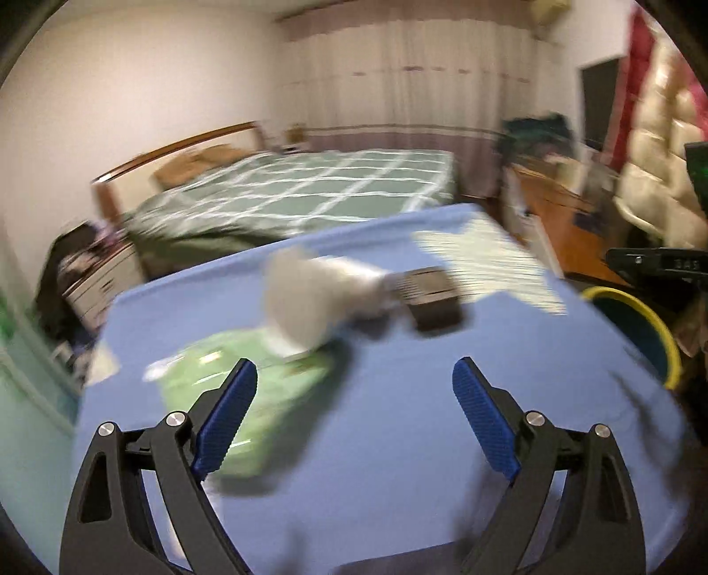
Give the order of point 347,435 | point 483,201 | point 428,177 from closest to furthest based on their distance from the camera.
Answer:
point 347,435, point 428,177, point 483,201

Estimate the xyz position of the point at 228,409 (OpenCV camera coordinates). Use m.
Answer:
(-0.042, 0.041, 0.081)

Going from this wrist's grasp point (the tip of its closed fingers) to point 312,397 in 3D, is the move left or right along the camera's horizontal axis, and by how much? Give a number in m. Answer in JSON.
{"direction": "left", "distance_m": 0.031}

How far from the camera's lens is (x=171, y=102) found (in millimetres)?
1580

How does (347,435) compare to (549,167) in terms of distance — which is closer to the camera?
(347,435)

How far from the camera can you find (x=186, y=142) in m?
1.86

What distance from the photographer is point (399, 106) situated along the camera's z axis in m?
2.46

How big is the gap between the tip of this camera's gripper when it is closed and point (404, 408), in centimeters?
8.9

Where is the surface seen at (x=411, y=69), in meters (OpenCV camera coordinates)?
(0.637, -2.376, 2.135)

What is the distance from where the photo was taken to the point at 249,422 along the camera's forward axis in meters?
0.16

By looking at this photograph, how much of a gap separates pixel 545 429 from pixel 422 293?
0.650ft

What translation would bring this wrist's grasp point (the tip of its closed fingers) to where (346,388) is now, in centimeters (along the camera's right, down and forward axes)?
(-0.4, 4.3, 7.9)

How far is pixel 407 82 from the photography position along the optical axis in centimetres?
224.8

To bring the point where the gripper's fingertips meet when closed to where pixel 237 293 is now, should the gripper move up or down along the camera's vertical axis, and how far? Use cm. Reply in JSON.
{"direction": "up", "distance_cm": 3.2}

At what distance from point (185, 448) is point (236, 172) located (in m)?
2.28

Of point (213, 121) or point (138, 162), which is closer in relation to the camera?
point (138, 162)

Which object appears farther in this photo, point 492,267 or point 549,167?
point 549,167

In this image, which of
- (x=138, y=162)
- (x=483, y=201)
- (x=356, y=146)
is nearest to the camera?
(x=138, y=162)

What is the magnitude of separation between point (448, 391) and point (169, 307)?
1.125ft

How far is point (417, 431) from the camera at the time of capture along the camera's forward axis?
0.17m

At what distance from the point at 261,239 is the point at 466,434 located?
918 millimetres

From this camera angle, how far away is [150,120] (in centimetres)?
148.4

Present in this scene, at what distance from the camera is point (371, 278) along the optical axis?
0.822 feet

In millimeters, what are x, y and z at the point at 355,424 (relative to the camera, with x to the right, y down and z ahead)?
(3, 97, 183)

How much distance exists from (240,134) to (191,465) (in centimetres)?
310.5

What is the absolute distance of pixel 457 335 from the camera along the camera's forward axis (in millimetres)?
241

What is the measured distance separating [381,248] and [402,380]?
20.4 centimetres
